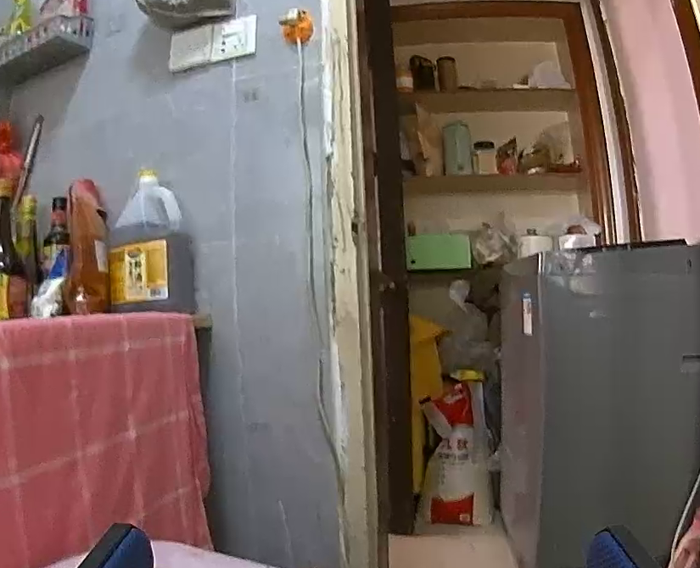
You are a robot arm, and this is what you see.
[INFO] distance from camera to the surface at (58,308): 0.74 m
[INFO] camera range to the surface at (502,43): 2.14 m
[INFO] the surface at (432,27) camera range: 2.13 m
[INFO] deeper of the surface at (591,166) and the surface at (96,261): The surface at (591,166)
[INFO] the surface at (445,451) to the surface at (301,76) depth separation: 0.78 m
